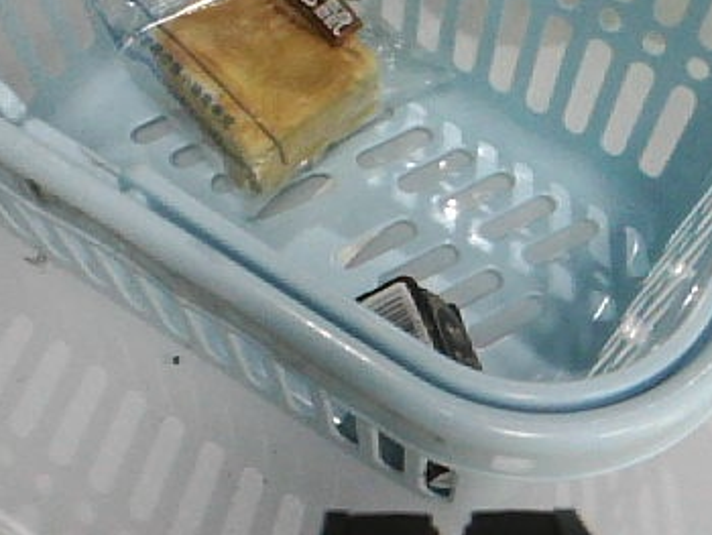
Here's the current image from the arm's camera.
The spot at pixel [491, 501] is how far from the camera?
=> 36.4 cm
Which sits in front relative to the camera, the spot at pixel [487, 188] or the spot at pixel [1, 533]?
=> the spot at pixel [1, 533]
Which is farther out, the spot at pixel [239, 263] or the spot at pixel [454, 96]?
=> the spot at pixel [454, 96]
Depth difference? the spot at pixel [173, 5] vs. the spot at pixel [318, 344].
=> 21.4 cm
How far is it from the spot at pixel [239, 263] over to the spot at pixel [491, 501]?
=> 18.0 cm
